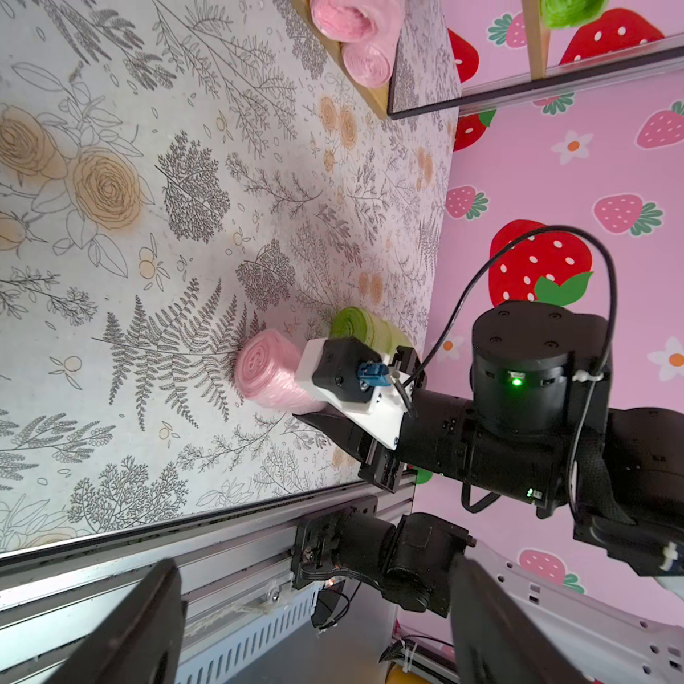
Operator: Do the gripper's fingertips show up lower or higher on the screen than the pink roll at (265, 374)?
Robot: lower
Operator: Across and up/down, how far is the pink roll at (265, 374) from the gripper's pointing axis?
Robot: left 4.2 centimeters / down 5.1 centimeters
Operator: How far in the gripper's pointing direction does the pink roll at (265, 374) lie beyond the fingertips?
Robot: 18.3 centimeters
